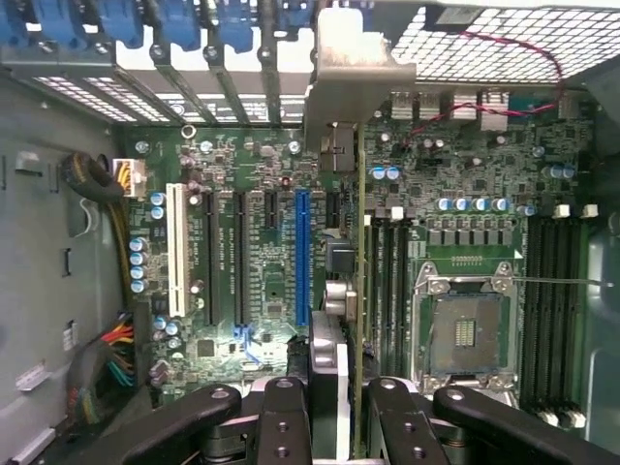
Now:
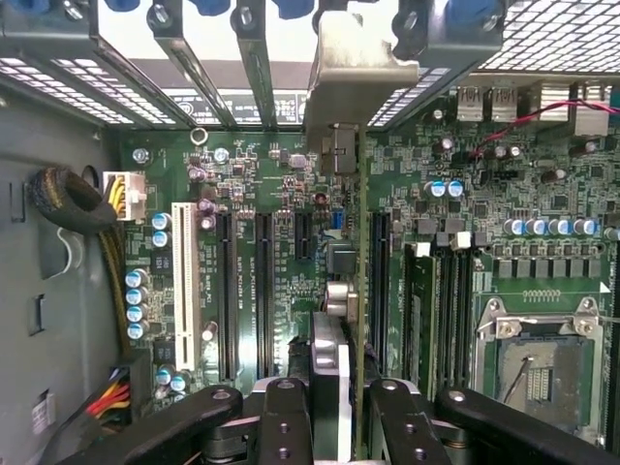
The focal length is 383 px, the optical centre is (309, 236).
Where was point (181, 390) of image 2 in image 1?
[174, 335]
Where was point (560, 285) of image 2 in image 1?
[481, 252]
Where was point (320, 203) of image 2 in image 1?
[285, 185]
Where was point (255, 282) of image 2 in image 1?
[233, 248]
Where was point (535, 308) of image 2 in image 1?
[461, 270]
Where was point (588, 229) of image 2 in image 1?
[501, 206]
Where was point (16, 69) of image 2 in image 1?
[58, 83]
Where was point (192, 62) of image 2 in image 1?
[180, 79]
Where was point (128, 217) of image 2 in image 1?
[132, 194]
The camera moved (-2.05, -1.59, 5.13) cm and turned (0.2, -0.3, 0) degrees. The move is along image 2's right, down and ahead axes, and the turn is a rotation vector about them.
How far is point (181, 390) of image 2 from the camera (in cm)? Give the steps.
Match in image 1: (174, 335)
Lens distortion: small
Without the rotation = (174, 335) rotated by (-0.2, 0.3, 0) degrees = (176, 336)
Parallax in y = 336 - 390 = -54 px
Pixels from centre = 336 - 236 = 100 px
Depth = (focal length · move down - pixels from centre · move ahead) / parallax = (383 · (-1.59) - 100 · 5.13) / (-54) = (-608.97 - 513) / (-54) = -1121.97 / (-54) = 20.8 cm
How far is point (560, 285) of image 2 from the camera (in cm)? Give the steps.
Match in image 1: (481, 252)
Lens distortion: small
Without the rotation = (481, 252) rotated by (-0.2, 0.3, 0) degrees = (483, 253)
Parallax in x = 483 - 560 = -77 px
Pixels from centre = 483 - 309 = 174 px
Depth = (focal length · move right - pixels from centre · move ahead) / parallax = (383 · (-2.05) - 174 · 5.13) / (-77) = (-785.15 - 892.62) / (-77) = -1677.77 / (-77) = 21.8 cm
